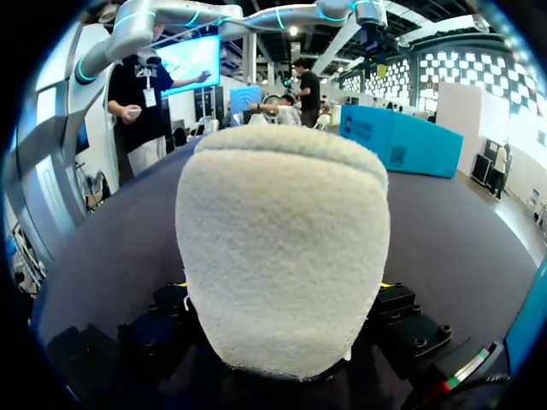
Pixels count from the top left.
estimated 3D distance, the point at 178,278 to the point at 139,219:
15 cm
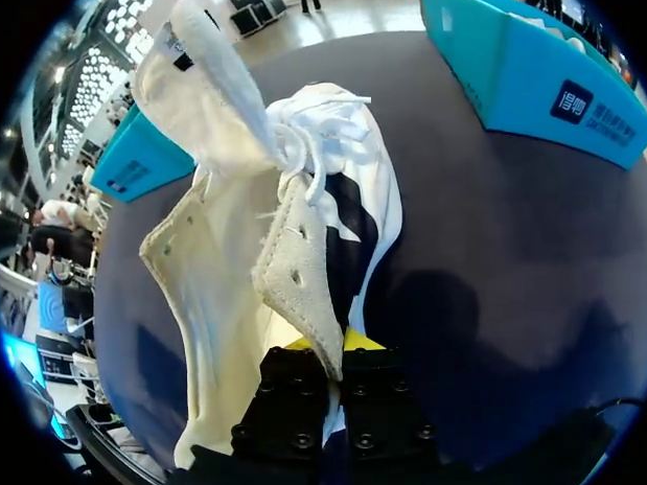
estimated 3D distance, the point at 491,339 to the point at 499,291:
4 cm
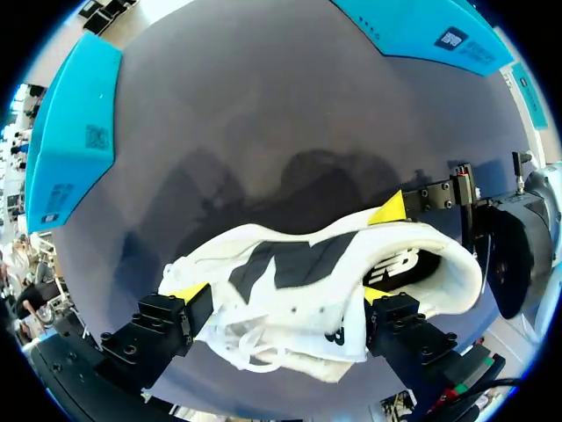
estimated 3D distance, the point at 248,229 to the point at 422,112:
25 cm
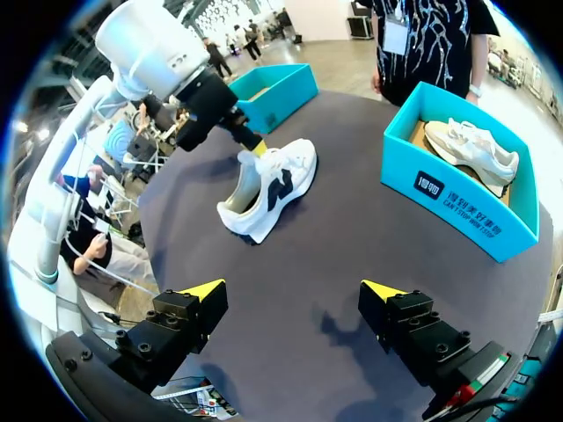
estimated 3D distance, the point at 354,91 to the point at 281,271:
239 cm
